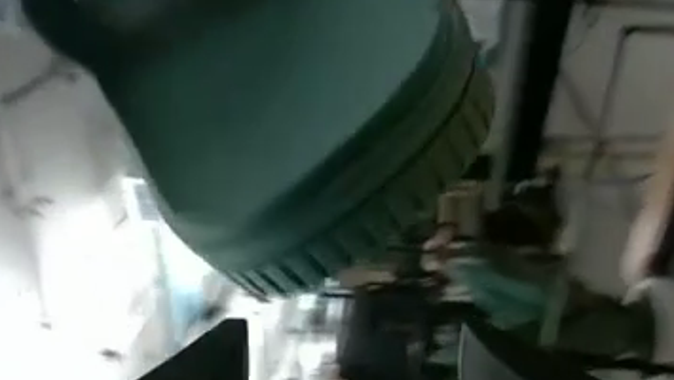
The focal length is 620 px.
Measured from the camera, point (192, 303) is 4176 millimetres away.
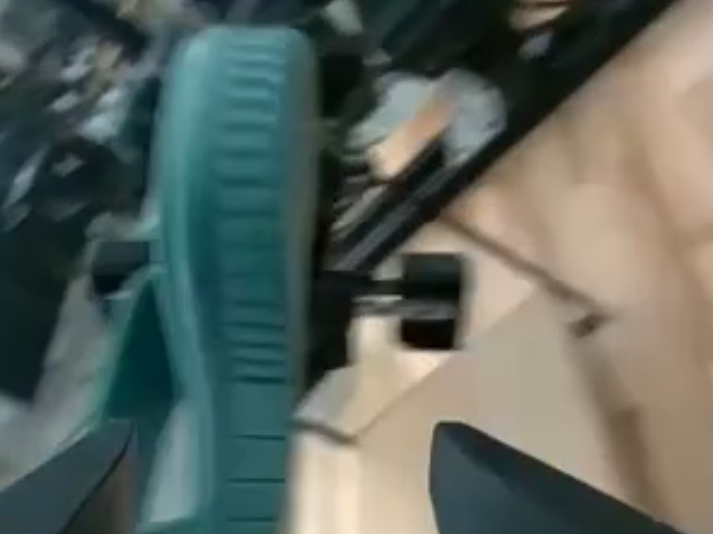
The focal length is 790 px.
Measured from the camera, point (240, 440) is 171 millimetres away.
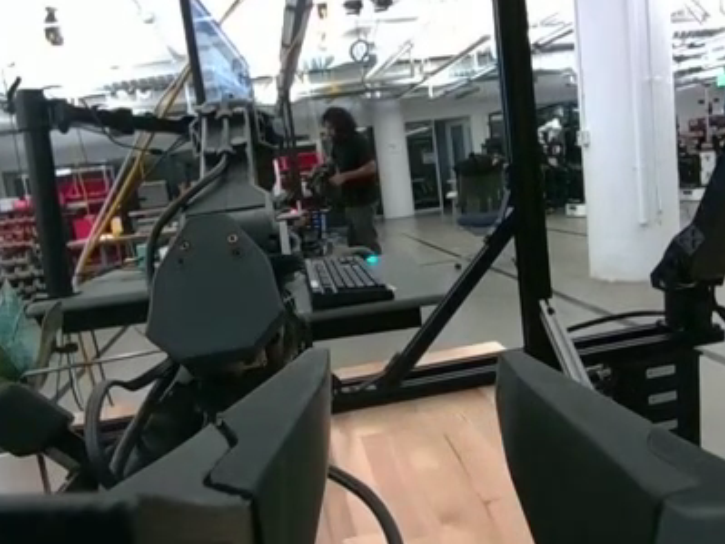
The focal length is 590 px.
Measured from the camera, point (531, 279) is 789 millimetres away.
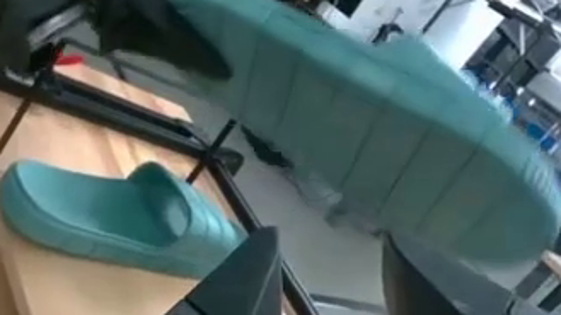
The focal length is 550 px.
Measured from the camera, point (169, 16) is 312 millimetres away.
